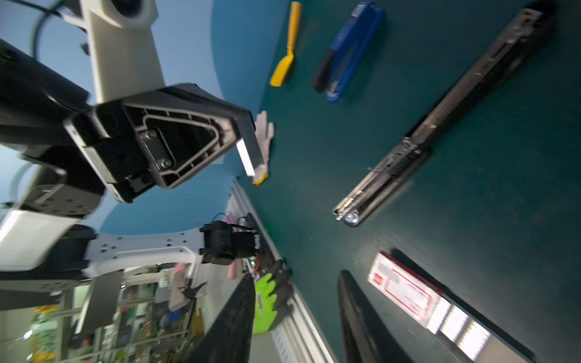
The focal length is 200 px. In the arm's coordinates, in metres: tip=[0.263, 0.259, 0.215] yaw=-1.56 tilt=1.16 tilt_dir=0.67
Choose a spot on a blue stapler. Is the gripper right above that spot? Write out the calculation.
Blue stapler: at (349, 53)
Spot straight below the gripper: (454, 259)
Error right in the picture ≈ -0.073 m
Error up in the picture ≈ 0.305 m
Picture right, in the arm's axes = (cos(yaw), sin(yaw)) = (cos(-1.56), sin(-1.56)) = (0.011, -1.000)
Picture up, in the arm's axes = (-sin(yaw), cos(yaw)) = (1.000, 0.011)
Move = error right × picture right + error up × picture up = -0.073 × (0.011, -1.000) + 0.305 × (1.000, 0.011) = (0.304, 0.076) m
New position = tip + move = (0.263, 0.259) + (0.304, 0.076) = (0.567, 0.335) m
Length of the move = √(0.304² + 0.076²) = 0.313 m
Lined up (within 0.02 m)? 0.313 ≥ 0.02, so no
